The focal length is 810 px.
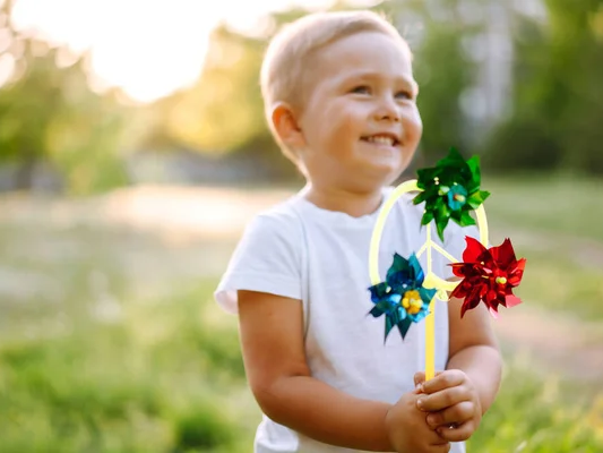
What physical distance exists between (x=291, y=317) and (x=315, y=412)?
0.61 feet

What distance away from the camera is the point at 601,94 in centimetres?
1640

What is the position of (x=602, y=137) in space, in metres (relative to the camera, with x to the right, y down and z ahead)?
(6.22, -1.84, 16.75)

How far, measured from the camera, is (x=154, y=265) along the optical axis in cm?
722

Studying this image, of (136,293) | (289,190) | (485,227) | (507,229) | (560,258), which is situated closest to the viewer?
(485,227)

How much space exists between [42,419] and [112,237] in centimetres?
624

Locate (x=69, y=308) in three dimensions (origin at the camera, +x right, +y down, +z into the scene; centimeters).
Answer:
(-141, 50, 489)

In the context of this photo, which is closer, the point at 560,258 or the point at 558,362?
the point at 558,362

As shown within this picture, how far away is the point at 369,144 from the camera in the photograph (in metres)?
1.57

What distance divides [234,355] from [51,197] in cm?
991

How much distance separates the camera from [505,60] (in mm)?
24327

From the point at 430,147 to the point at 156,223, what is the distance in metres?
14.0

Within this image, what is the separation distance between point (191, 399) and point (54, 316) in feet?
6.26

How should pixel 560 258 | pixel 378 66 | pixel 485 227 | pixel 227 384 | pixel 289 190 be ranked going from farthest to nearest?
1. pixel 289 190
2. pixel 560 258
3. pixel 227 384
4. pixel 378 66
5. pixel 485 227

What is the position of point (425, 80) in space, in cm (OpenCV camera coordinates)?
(365, -427, 2371)

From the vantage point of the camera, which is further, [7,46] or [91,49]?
[91,49]

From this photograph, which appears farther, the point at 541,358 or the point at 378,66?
the point at 541,358

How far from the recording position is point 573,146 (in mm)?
17573

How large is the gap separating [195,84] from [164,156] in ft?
8.36

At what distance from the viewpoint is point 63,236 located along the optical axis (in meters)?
8.42

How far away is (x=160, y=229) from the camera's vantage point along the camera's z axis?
1054 cm

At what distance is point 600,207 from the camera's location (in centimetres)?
980

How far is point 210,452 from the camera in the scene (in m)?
2.83
